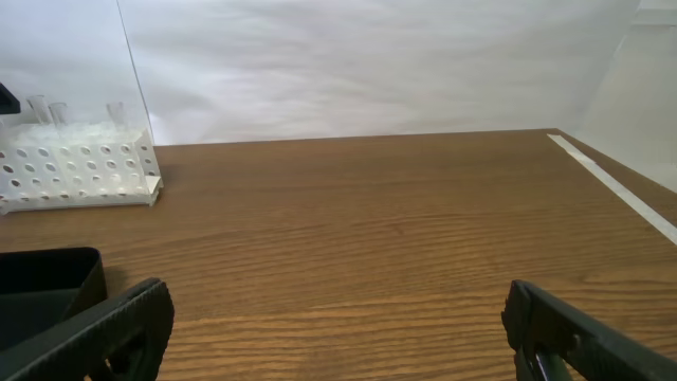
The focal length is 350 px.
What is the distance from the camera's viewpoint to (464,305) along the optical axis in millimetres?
320

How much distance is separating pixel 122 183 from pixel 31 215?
0.12 m

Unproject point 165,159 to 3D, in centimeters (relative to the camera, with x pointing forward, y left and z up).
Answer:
(55.9, 27.7, 5.6)

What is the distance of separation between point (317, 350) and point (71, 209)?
1.228 ft

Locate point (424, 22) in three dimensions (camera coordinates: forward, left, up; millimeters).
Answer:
(557, -142, 277)

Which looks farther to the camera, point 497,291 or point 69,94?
point 69,94

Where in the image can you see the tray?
(42, 279)

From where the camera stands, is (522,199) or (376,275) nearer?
(376,275)

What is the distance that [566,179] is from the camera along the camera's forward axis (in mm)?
527

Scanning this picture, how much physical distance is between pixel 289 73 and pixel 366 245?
0.33m

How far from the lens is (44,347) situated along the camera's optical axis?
0.06 m

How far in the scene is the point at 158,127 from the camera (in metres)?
0.58

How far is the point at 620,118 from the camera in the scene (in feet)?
2.09

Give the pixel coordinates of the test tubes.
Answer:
[53,109]

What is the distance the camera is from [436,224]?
424 mm

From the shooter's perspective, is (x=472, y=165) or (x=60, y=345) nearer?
(x=60, y=345)

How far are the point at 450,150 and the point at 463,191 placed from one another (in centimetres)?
13.6

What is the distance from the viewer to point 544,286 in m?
0.34

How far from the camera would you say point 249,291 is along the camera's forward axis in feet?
1.08
